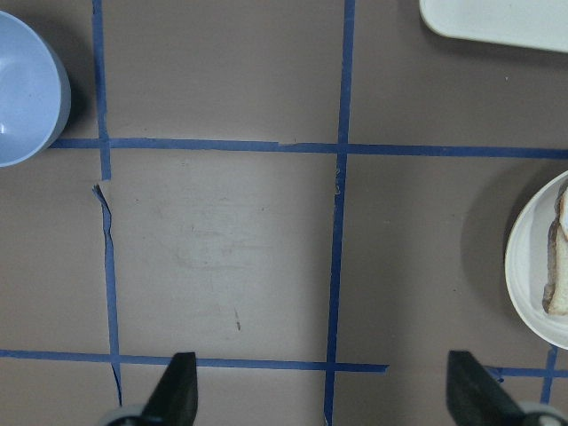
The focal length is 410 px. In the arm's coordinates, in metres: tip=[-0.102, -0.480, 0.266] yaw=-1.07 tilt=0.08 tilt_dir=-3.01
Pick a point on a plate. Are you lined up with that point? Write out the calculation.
Plate: at (527, 246)
Spot straight below the gripper: (305, 223)
Offset right in the image ~ 0.228 m
Offset up in the image ~ -0.025 m
Image right, in the arm's axes = (cos(yaw), sin(yaw)) = (cos(-1.07), sin(-1.07)) = (0.480, -0.877)
Image up, in the arm's axes = (-sin(yaw), cos(yaw)) = (0.877, 0.480)
Move = offset right * image right + offset up * image up = 0.228 * (0.480, -0.877) + (-0.025) * (0.877, 0.480) = (0.088, -0.212) m
Goal = tip + move = (-0.102, -0.480) + (0.088, -0.212) = (-0.014, -0.692) m
Distance to move = sqrt(0.088**2 + (-0.212)**2) = 0.230 m
Lined up (within 0.02 m)? 0.230 >= 0.02, so no
